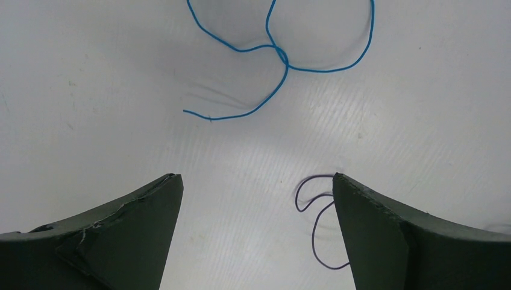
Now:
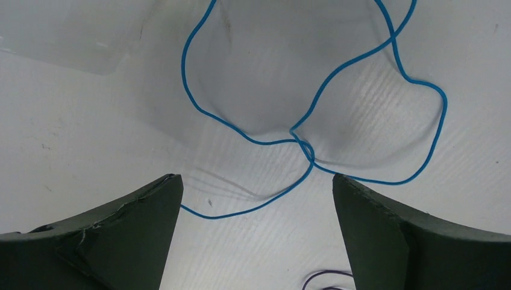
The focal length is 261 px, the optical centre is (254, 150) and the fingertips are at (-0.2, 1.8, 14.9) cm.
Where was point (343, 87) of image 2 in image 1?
out of view
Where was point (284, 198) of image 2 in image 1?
[268, 104]
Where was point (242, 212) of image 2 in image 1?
[235, 120]
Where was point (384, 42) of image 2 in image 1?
out of view
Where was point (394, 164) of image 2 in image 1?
[347, 55]
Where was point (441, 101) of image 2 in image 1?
[370, 3]
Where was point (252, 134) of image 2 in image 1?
[237, 44]
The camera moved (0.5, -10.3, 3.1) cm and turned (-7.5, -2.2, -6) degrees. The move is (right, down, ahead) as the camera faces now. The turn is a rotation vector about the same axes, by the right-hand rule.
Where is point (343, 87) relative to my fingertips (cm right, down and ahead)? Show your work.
Match in image 1: out of view, so can't triangulate
Estimated depth ≈ 14.7 cm
Right of the camera = (x - centre x) * depth / focal length = (343 - 254) * 14.7 / 261 = 5.0 cm
Down from the camera = (y - centre y) * depth / focal length = (87 - 150) * 14.7 / 261 = -3.5 cm
From the fingertips = (right, down, depth) - fingertips = (5.0, -3.5, 14.7) - (-0.2, 1.8, 14.9) = (5.2, -5.3, -0.2) cm
Between the fingers? no
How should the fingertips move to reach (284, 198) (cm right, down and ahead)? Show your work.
Match in image 1: (268, 104)
Lens distortion: small
Corrected for the turn = (268, 104) rotated by (7.5, 2.2, 6) degrees = (285, 70)
Parallax in y = 70 - 198 = -128 px
Pixels from centre = 70 - 150 = -80 px
Depth = (focal length * move down - pixels from centre * move ahead) / parallax = (261 * (-10.3) - (-80) * 3.1) / (-128) = (-2688.3 - (-248)) / (-128) = -2440.3 / (-128) = 19.1 cm
Right of the camera = (x - centre x) * depth / focal length = (284 - 254) * 19.1 / 261 = 2.2 cm
Down from the camera = (y - centre y) * depth / focal length = (198 - 150) * 19.1 / 261 = 3.5 cm
From the fingertips = (right, down, depth) - fingertips = (2.2, 3.5, 19.1) - (-0.2, 1.8, 14.9) = (2.4, 1.7, 4.2) cm
Between the fingers? no
